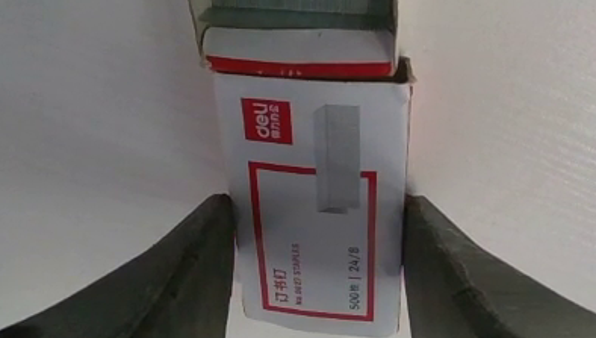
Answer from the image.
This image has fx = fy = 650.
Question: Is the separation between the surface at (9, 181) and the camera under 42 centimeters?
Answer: Yes

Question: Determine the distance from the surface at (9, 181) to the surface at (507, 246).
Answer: About 12.3 centimeters

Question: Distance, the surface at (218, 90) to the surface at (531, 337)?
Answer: About 7.7 centimeters

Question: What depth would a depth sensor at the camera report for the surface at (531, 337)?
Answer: About 7.1 centimeters

